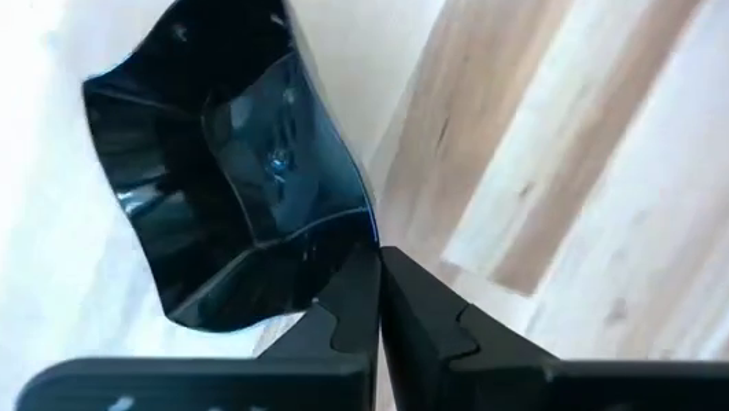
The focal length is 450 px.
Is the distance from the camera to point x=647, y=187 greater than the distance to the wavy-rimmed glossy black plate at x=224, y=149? yes
